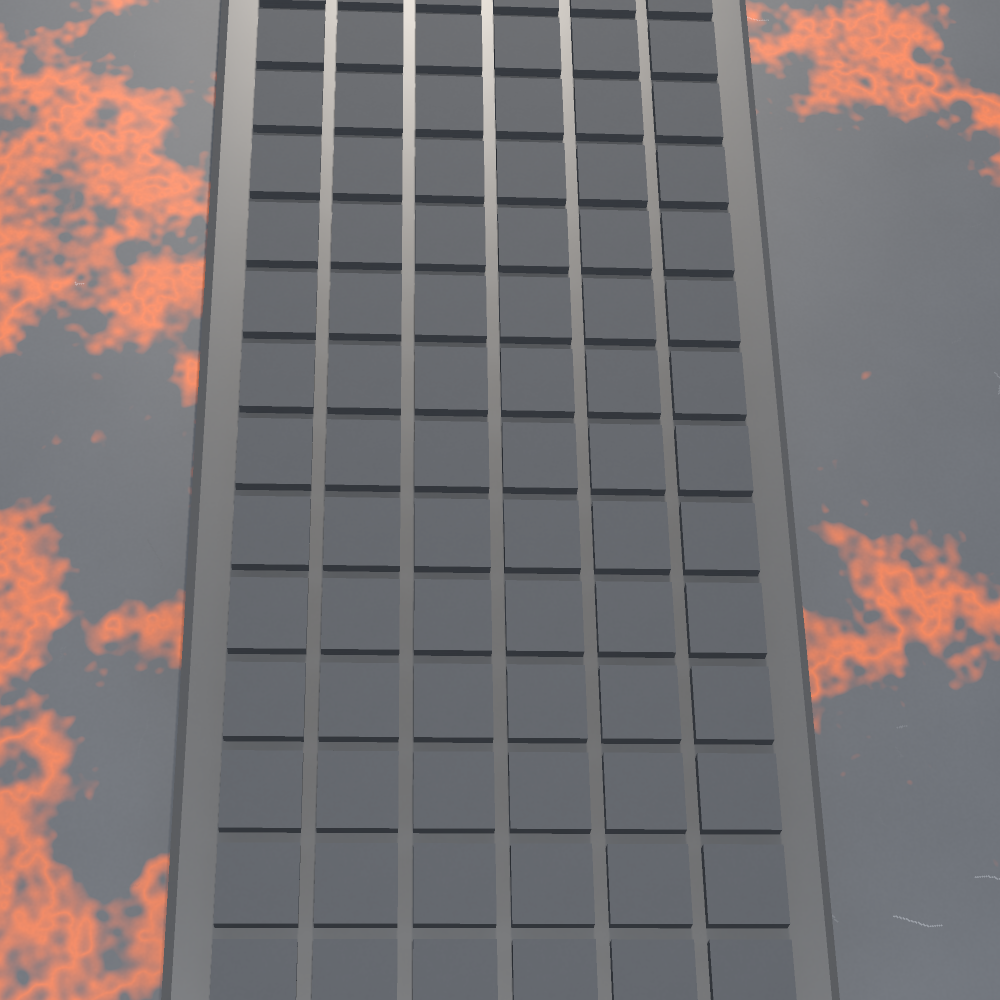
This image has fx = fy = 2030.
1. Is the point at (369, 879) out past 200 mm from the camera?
Yes
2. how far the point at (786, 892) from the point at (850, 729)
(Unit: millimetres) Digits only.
49
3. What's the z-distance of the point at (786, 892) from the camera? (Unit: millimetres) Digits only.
396
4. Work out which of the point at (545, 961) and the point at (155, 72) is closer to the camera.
point at (545, 961)
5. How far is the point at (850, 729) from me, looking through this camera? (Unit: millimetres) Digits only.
431
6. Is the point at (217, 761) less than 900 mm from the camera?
Yes
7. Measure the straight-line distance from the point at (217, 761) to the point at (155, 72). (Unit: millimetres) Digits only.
187
